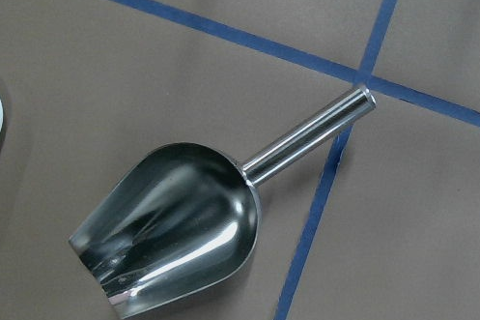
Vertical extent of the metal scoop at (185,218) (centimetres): 5.4
